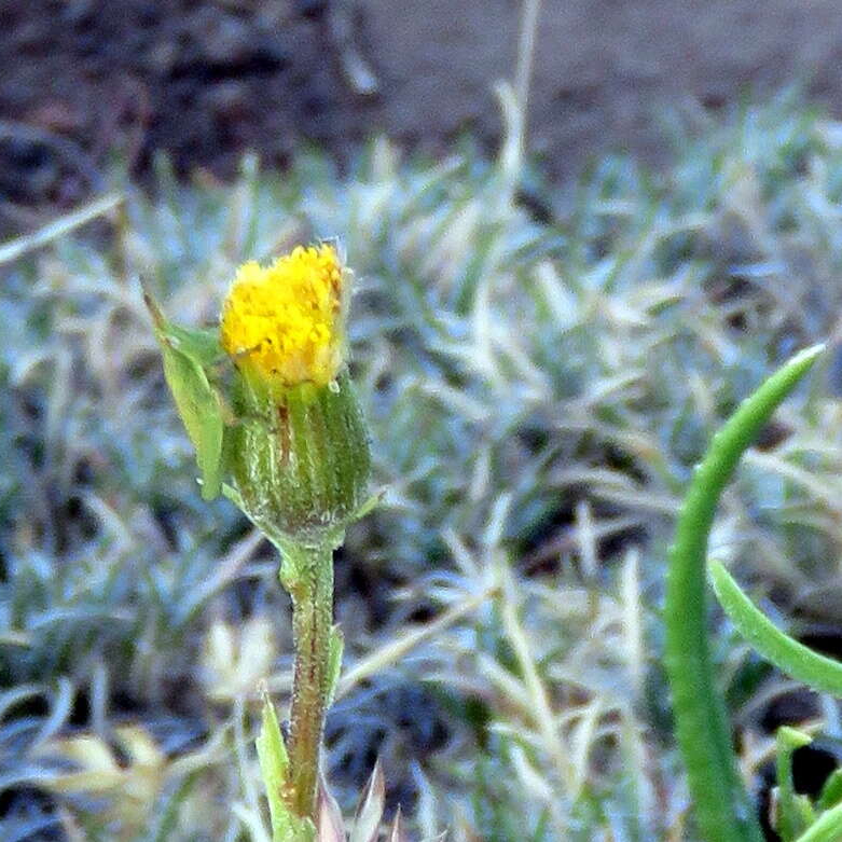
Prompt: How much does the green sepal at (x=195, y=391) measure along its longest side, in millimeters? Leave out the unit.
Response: 11

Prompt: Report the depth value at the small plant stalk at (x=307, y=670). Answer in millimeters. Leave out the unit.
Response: 123

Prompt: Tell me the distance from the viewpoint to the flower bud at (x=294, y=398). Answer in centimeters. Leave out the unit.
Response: 12.2

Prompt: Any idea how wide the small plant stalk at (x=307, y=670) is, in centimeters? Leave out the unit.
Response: 0.2

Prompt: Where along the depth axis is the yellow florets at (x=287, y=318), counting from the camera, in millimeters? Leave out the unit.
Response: 119

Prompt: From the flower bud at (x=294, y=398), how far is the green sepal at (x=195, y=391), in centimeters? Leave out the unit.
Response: 0.6

